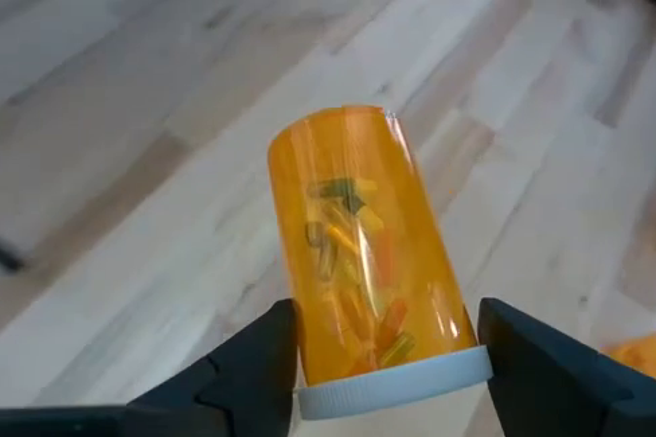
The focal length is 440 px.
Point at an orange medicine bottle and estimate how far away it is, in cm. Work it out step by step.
Location: (366, 256)
Edges: (330, 107), (399, 403)
Span in the image = sqrt((399 - 330)**2 + (403 - 107)**2) = 304 px
Real span ~ 6.9 cm
Depth = focal length * real span / span in the image = 440 * 6.9 / 304 = 10.0 cm
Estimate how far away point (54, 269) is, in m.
0.27
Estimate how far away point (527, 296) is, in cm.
31.9
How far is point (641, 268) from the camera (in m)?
0.34
